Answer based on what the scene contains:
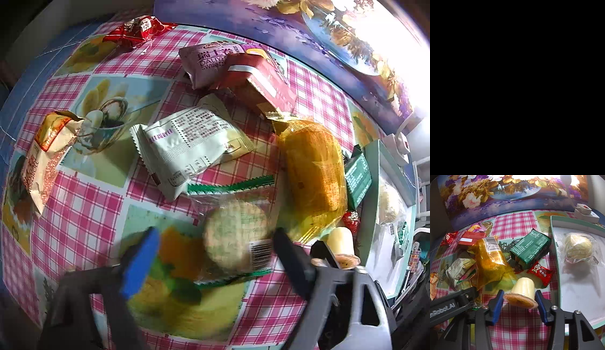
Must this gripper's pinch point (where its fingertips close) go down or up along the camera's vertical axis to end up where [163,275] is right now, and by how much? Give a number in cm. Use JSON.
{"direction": "down", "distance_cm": 3.8}

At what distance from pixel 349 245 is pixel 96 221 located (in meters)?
0.233

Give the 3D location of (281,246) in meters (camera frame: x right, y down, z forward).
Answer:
(0.044, 0.040, 0.097)

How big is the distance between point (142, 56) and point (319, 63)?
0.266m

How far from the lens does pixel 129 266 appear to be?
0.067m

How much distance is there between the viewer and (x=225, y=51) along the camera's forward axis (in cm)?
11.8

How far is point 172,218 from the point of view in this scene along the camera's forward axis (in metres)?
0.123

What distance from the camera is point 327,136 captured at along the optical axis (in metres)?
0.101

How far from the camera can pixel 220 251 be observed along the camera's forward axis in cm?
10.5

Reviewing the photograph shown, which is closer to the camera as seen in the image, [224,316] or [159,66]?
[224,316]

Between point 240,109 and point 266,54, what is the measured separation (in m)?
0.076

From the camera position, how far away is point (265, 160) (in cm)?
14.2

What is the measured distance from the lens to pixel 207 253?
105 millimetres

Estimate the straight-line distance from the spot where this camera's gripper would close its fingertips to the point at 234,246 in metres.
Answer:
0.029

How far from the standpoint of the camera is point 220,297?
0.117 meters

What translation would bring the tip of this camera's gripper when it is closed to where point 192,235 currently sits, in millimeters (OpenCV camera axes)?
(-17, 4, -7)

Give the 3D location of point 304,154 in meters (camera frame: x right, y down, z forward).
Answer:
(0.068, -0.023, 0.110)

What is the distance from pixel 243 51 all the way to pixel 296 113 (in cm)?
8.9

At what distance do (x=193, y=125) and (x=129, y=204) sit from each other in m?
0.080

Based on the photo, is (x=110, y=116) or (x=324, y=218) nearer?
(x=324, y=218)

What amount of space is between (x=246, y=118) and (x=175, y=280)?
0.519 ft

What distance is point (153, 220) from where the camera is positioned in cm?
12.1

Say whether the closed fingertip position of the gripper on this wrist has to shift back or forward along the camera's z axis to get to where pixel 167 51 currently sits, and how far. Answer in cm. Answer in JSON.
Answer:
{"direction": "forward", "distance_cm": 2.2}

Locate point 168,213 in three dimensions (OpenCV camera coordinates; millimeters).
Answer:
(-36, 22, 124)

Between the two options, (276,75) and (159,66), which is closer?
(276,75)
